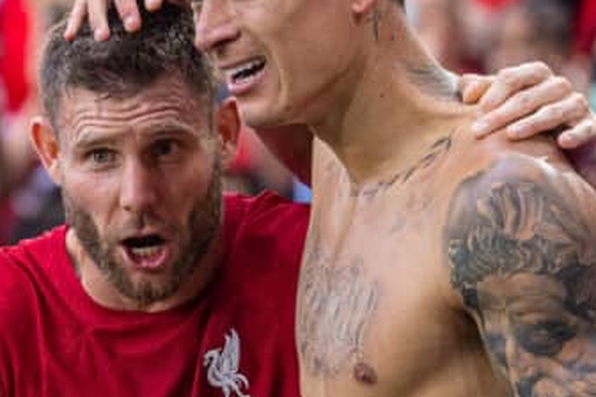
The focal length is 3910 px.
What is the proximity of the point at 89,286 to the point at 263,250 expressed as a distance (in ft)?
1.27

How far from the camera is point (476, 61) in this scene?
1409cm

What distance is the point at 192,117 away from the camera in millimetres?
6892

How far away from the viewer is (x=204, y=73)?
23.0 feet

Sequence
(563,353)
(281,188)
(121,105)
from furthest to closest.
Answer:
(281,188) > (121,105) > (563,353)

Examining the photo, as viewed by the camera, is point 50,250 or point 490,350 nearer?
point 490,350

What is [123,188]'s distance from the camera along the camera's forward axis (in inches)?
266

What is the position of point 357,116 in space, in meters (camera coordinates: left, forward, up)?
(-0.10, 6.38, 0.13)

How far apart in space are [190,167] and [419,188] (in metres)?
0.82

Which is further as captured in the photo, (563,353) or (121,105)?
(121,105)

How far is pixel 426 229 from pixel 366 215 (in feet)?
1.30

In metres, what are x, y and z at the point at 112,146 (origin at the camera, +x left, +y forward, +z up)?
(0.32, 6.84, 0.09)

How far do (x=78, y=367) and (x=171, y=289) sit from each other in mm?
214

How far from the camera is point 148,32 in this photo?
271 inches

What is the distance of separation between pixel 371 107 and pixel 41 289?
0.99 metres

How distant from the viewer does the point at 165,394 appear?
22.6 feet

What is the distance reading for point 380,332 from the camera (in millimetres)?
6149

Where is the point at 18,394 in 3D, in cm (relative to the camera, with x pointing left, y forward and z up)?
(49, 686, -34)

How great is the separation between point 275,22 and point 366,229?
44cm

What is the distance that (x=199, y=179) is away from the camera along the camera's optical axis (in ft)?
22.6

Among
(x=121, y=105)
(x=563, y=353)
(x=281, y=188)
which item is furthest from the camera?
(x=281, y=188)

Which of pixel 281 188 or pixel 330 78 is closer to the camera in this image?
pixel 330 78

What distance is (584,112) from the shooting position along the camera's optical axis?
613cm
